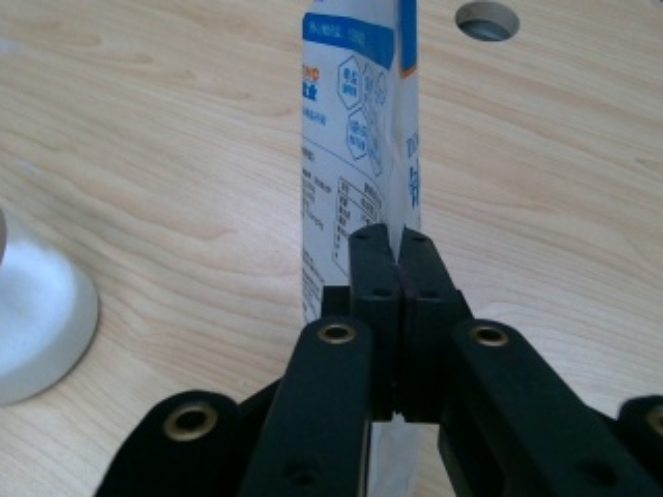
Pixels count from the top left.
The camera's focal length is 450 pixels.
farther of the spot at pixel [191, 261] and the pouch at [357, 156]	spot at pixel [191, 261]
Euclidean the spot at pixel [382, 168]–the spot at pixel [344, 129] (cm)	1.5
the spot at pixel [413, 212]/the spot at pixel [185, 261] farther from lens	spot at pixel [185, 261]
